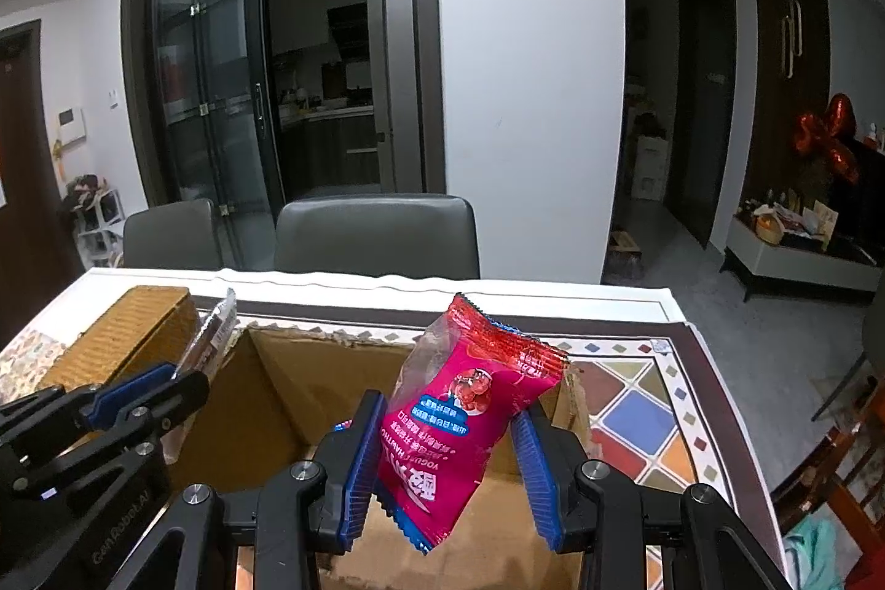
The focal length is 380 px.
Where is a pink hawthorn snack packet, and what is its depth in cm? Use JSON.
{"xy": [462, 414], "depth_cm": 9.7}
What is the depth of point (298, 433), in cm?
31.1
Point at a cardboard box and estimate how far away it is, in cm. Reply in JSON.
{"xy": [284, 396], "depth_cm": 28.2}
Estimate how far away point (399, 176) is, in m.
1.486
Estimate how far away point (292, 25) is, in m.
2.655
